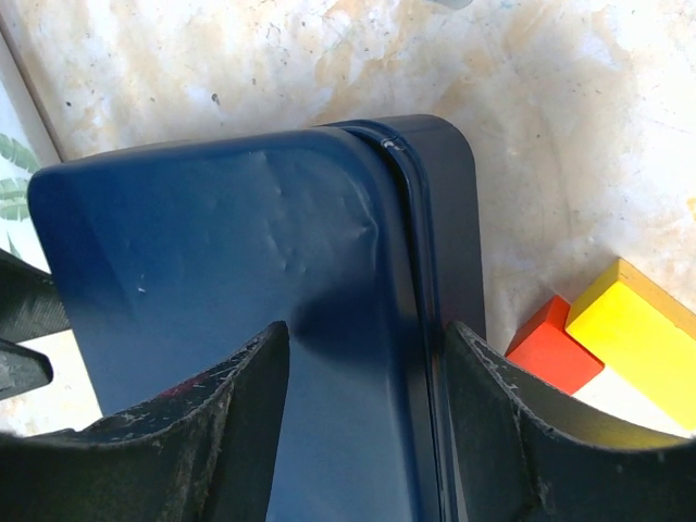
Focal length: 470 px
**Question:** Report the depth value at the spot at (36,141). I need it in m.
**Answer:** ~0.307 meters

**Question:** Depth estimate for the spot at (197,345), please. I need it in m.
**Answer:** ~0.187 meters

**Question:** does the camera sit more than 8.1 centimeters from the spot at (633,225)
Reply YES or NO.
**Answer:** YES

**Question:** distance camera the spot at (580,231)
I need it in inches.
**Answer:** ~6.5 inches

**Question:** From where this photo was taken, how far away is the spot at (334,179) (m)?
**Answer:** ~0.132 meters

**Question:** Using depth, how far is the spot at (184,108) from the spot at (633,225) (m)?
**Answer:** ~0.212 meters

